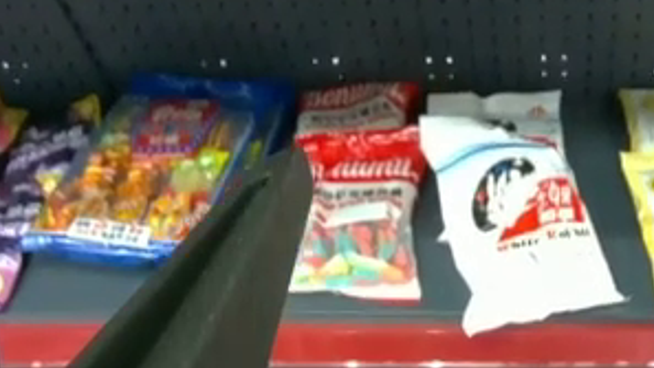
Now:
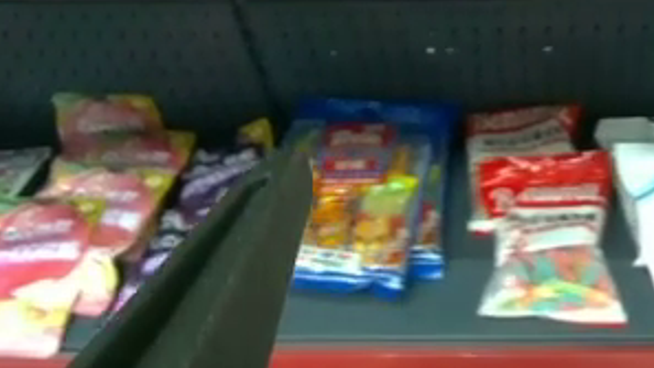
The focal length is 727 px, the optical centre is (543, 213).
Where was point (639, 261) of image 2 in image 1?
[442, 236]
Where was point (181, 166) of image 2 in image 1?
[8, 143]
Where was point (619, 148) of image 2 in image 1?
[424, 121]
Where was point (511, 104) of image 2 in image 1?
[348, 81]
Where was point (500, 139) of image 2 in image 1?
[328, 116]
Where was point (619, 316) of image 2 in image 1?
[414, 292]
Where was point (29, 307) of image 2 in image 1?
out of view
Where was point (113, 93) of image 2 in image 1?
out of view
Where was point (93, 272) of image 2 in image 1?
out of view
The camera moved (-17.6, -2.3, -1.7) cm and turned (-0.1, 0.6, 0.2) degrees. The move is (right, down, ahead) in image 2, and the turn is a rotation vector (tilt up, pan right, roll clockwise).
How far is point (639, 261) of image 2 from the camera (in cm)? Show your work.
Same point in image 1: (442, 236)
Lens distortion: small
Without the rotation = (442, 236) rotated by (0.1, -0.6, -0.2) degrees = (434, 235)
Disparity in x = 434 - 639 = -205 px
Pixels from centre = 434 - 543 = -109 px
Depth = (focal length * move right - pixels from centre * move ahead) / disparity = (727 * (-17.6) - (-109) * (-1.7)) / (-205) = (-12795.2 - 185.3) / (-205) = -12980.5 / (-205) = 63.3 cm
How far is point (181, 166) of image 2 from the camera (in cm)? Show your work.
Same point in image 1: (8, 143)
Lens distortion: too large to triangulate
Depth by eye ≈ 73.0 cm
